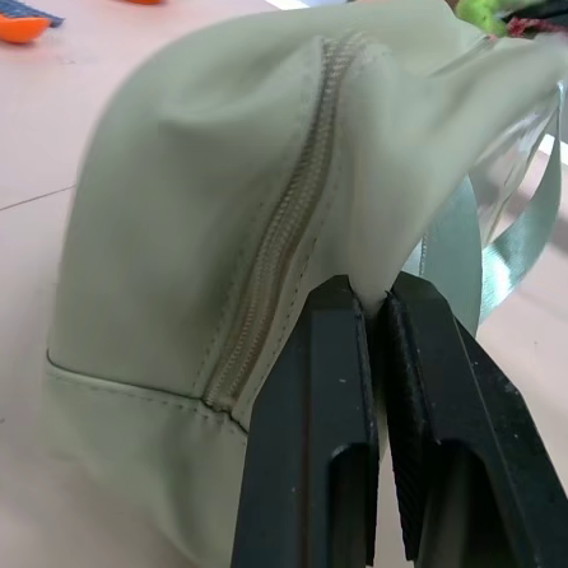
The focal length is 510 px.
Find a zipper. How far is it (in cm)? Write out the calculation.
Location: (285, 229)
Edge pixels: (224, 409), (350, 35)
Size in the image = √((350 − 224)² + (409 − 35)²) = 395 px
Real size ≈ 8.8 cm
Depth = focal length × real size ÷ size in the image = 510 × 8.8 ÷ 395 = 11.4 cm
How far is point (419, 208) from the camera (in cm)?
8.6
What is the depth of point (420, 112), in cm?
9.9
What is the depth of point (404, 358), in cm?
6.9
